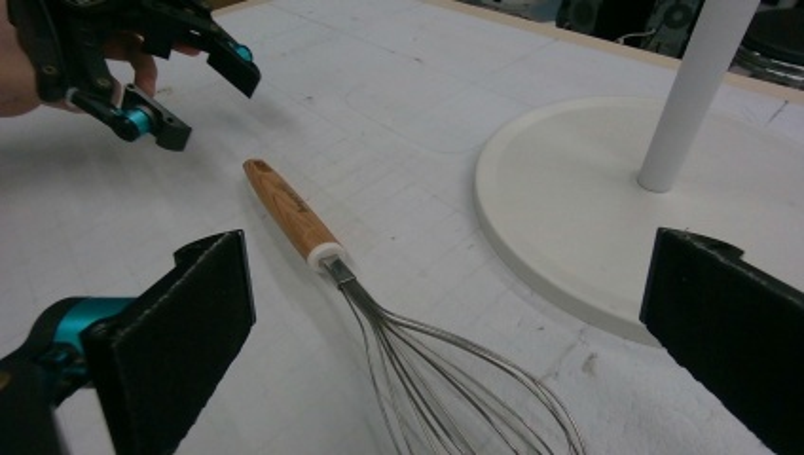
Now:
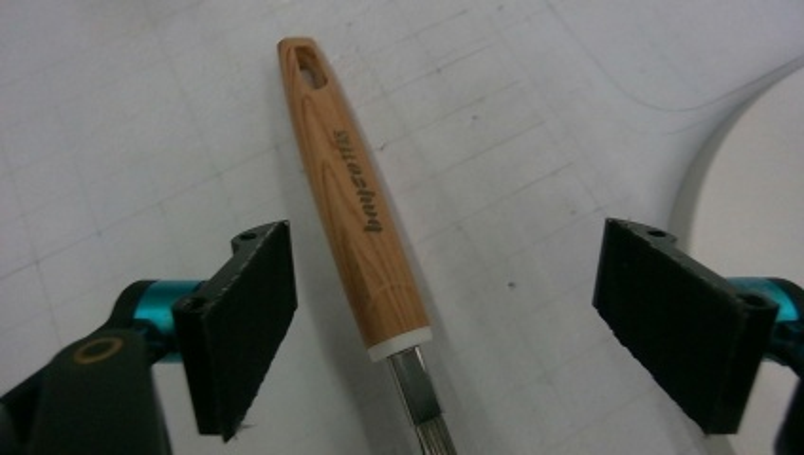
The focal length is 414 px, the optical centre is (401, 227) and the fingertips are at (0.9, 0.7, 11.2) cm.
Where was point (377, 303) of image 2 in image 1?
[309, 235]
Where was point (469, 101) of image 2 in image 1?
[353, 171]
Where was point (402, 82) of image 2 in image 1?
[315, 171]
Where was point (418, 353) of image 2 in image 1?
[341, 260]
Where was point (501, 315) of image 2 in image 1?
[390, 252]
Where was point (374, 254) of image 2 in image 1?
[304, 217]
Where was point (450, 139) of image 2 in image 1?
[345, 187]
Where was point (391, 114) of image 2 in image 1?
[311, 184]
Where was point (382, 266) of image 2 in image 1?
[309, 220]
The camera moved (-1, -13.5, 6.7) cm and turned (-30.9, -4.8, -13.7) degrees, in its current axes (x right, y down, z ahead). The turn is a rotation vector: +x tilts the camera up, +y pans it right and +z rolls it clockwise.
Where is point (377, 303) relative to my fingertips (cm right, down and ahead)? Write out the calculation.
In image 1: (309, 235)
Lens distortion: small
With the camera's turn undone = (309, 235) rotated by (30.9, 4.8, 13.7) degrees = (364, -29)
Disparity in y = -29 - 303 = -332 px
Pixels from centre = -29 - 227 = -256 px
Depth = (focal length · move down - pixels from centre · move ahead) / disparity = (414 · (-13.5) - (-256) · 6.7) / (-332) = (-5589 - (-1715.2)) / (-332) = -3873.8 / (-332) = 11.7 cm
Right of the camera = (x - centre x) · depth / focal length = (377 - 401) · 11.7 / 414 = -0.7 cm
Down from the camera = (y - centre y) · depth / focal length = (303 - 227) · 11.7 / 414 = 2.1 cm
Offset = (right, down, depth) - fingertips = (-0.7, 2.1, 11.7) - (0.9, 0.7, 11.2) = (-1.6, 1.4, 0.5) cm
Would the fingertips close on that exact spot? maybe
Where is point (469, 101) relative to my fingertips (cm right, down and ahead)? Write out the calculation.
In image 1: (353, 171)
Lens distortion: small
With the camera's turn undone = (353, 171) rotated by (30.9, 4.8, 13.7) degrees = (431, -109)
Disparity in y = -109 - 101 = -210 px
Pixels from centre = -109 - 227 = -336 px
Depth = (focal length · move down - pixels from centre · move ahead) / disparity = (414 · (-13.5) - (-336) · 6.7) / (-210) = (-5589 - (-2251.2)) / (-210) = -3337.8 / (-210) = 15.9 cm
Right of the camera = (x - centre x) · depth / focal length = (469 - 401) · 15.9 / 414 = 2.6 cm
Down from the camera = (y - centre y) · depth / focal length = (101 - 227) · 15.9 / 414 = -4.8 cm
Offset = (right, down, depth) - fingertips = (2.6, -4.8, 15.9) - (0.9, 0.7, 11.2) = (1.7, -5.5, 4.7) cm
Would the fingertips close on that exact spot? no
